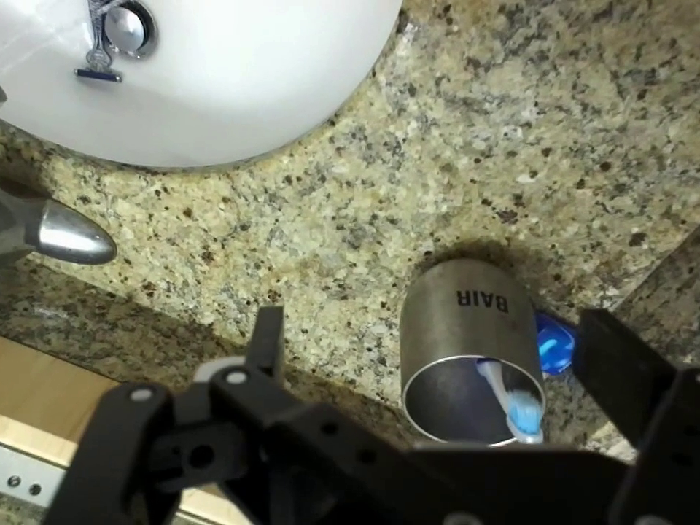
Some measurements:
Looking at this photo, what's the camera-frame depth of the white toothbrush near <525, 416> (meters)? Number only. 0.214
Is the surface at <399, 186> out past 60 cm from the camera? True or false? false
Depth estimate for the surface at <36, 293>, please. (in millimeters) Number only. 420
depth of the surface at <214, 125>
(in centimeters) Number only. 35.4
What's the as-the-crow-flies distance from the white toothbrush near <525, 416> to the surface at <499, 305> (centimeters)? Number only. 11.1
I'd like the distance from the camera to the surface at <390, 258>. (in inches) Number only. 15.3
